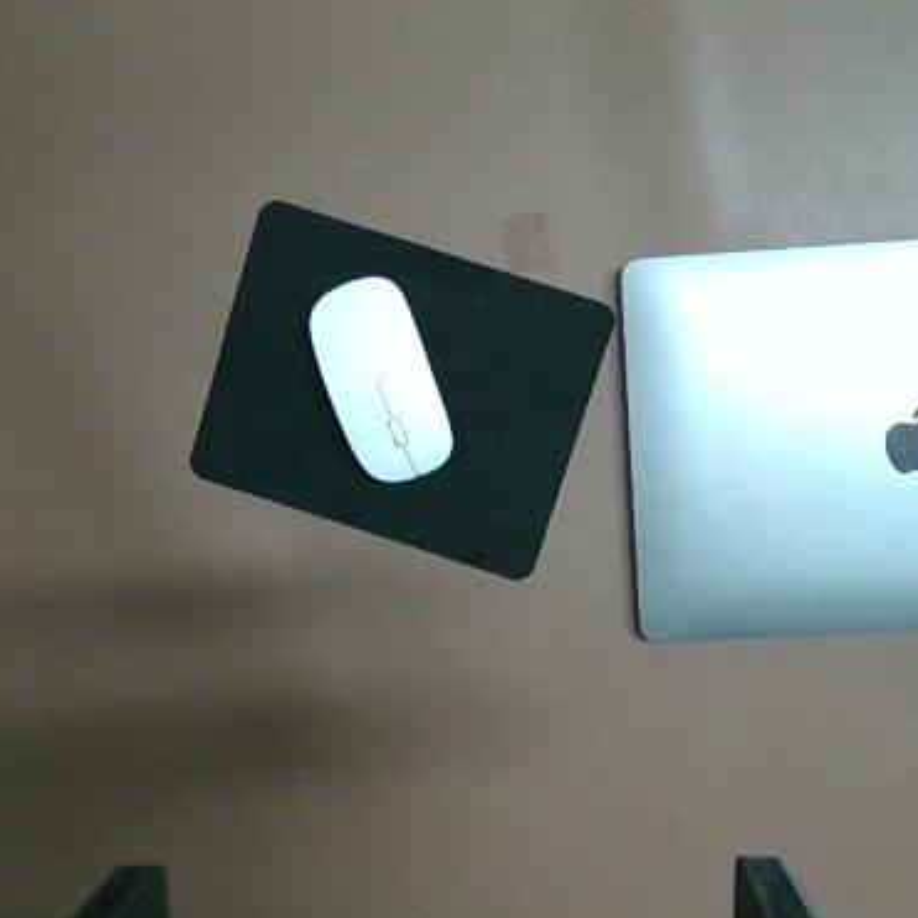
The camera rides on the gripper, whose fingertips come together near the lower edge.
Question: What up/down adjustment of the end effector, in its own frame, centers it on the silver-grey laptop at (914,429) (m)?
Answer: up 0.080 m

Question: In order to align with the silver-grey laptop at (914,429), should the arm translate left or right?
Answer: right

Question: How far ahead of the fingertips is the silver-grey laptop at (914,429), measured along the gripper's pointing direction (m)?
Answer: roughly 0.361 m

